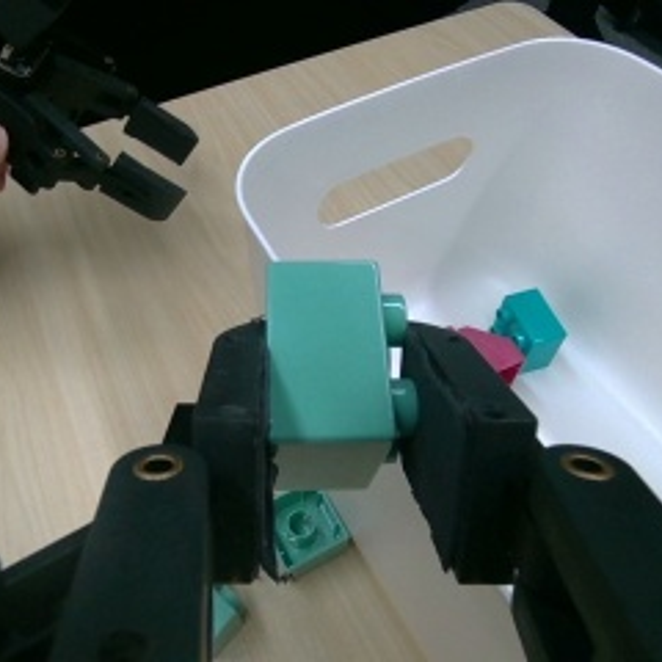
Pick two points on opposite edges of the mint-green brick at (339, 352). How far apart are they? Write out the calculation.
Actual size ≈ 4.2 cm
Edges: (337, 263), (344, 489)
Size in pixels = √((344 - 337)² + (489 - 263)²) = 226 px
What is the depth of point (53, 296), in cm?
36.9
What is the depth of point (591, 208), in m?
0.285
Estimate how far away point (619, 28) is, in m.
1.574
